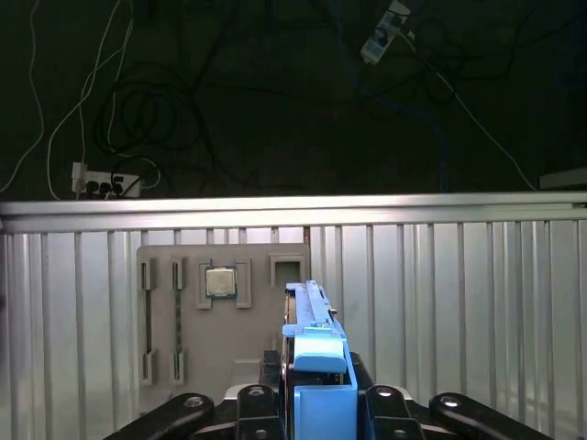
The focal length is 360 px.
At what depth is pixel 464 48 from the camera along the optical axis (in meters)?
1.310

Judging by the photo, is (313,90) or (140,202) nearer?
(140,202)

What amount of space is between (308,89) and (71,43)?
0.845 m

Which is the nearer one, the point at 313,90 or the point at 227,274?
the point at 227,274

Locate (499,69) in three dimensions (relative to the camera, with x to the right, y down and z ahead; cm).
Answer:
(75.8, -57.3, 132.1)

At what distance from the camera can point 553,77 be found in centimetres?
133.5

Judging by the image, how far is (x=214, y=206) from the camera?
0.447m

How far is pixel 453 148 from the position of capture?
4.334 feet

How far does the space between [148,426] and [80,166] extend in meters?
1.358

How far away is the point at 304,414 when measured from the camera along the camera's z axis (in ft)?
0.374

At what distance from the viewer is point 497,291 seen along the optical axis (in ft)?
1.546

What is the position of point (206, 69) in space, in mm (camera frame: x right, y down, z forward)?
(-305, -547, 1268)

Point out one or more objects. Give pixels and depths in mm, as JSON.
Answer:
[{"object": "dark floor", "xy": [276, 55], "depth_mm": 1278}, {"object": "ribbed metal table", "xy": [459, 293], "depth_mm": 468}, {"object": "white power strip", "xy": [105, 183], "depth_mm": 1235}]

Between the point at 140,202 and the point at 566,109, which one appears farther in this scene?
the point at 566,109

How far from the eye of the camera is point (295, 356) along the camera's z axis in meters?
0.122

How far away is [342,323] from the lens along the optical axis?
458 mm

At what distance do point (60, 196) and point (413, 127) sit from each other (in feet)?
4.168

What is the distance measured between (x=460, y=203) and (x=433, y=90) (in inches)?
39.65
